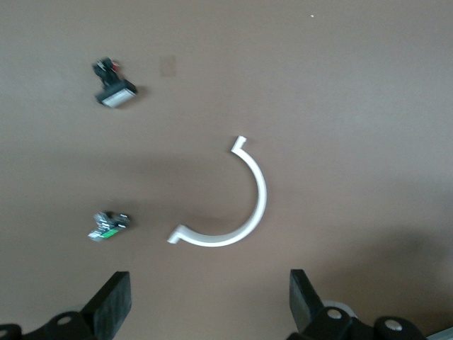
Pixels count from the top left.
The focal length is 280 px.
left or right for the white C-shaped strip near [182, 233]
left

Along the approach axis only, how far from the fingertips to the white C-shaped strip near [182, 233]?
roughly 9.8 in

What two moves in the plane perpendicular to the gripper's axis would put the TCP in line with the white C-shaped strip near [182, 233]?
left by 2.4 in, then down by 2.0 in

